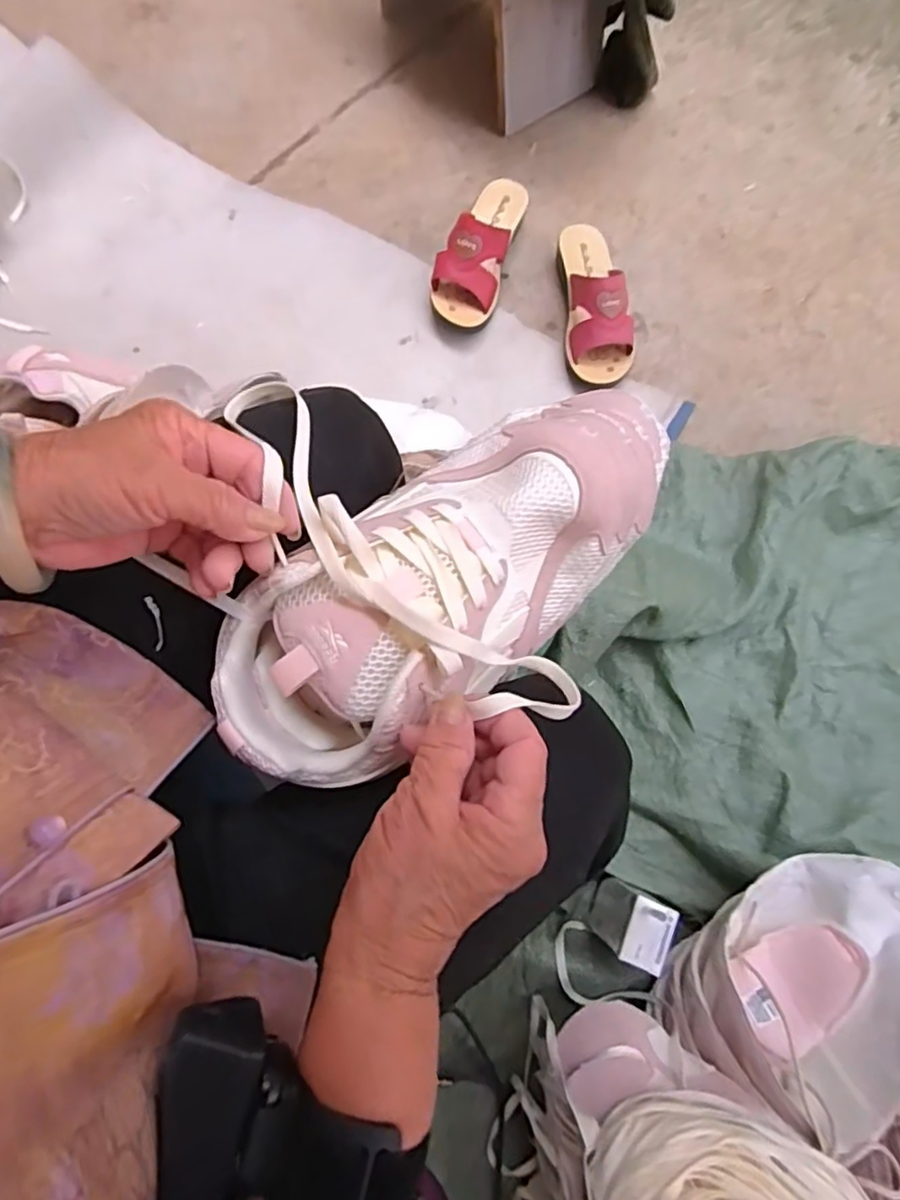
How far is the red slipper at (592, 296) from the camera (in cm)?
82.8
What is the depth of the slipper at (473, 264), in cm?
84.9
